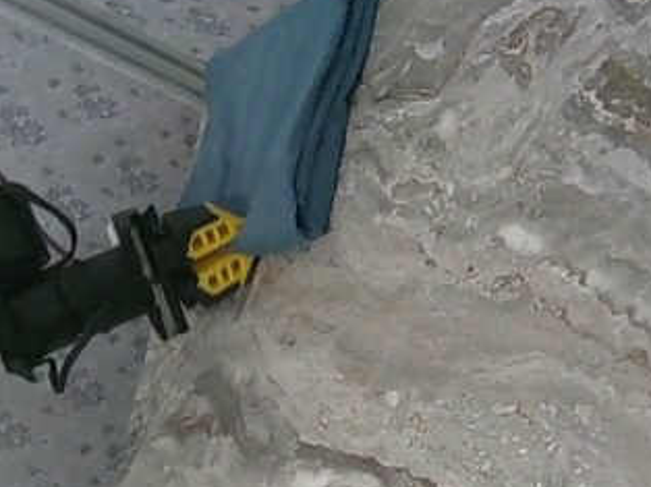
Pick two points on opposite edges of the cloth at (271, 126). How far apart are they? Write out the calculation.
True size ≈ 20.2 cm
Endpoints: (243, 252), (300, 1)
Apparent size = sqrt((300 - 243)^2 + (252 - 1)^2) = 257 px
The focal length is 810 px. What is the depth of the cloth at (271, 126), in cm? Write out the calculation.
Distance from the camera = focal length * true size / apparent size = 810 * 20.2 / 257 = 63.7 cm
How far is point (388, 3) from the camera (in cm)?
58.7
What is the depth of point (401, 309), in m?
0.477
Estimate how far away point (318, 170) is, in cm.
56.9
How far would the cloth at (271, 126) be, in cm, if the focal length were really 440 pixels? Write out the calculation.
Distance from the camera = focal length * true size / apparent size = 440 * 20.2 / 257 = 34.6 cm
